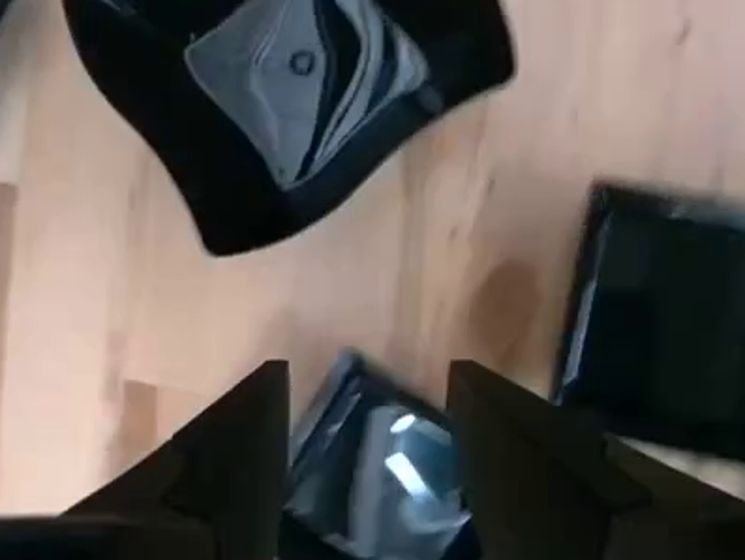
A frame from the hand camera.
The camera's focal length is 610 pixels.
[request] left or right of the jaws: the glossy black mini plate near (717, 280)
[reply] Right, as far as I can tell.
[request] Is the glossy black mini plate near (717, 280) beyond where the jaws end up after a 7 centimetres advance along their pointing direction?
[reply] No
